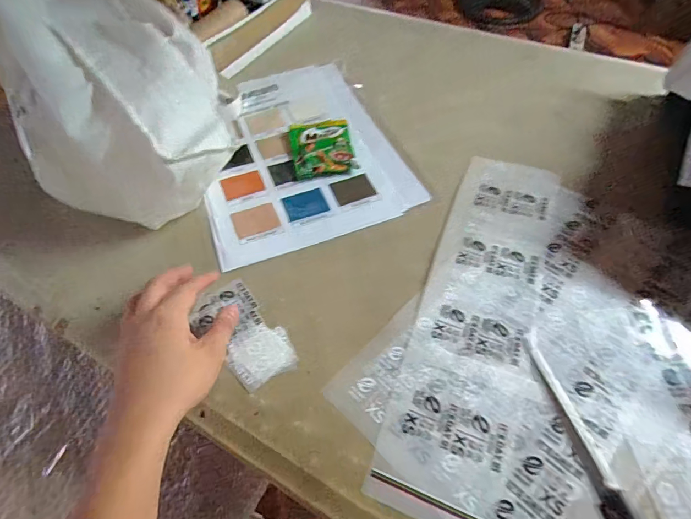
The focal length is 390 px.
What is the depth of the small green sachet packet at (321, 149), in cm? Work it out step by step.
Endpoints: (290, 153), (352, 143)
True size ≈ 8.2 cm
Size in pixels = √((352 − 290)² + (153 − 143)²) = 63 px
Depth = focal length × true size ÷ size in pixels = 390 × 8.2 ÷ 63 = 50.8 cm
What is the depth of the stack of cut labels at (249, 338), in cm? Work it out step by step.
Endpoints: (205, 293), (278, 374)
True size ≈ 10.5 cm
Size in pixels = √((278 − 205)² + (374 − 293)²) = 109 px
Depth = focal length × true size ÷ size in pixels = 390 × 10.5 ÷ 109 = 37.6 cm
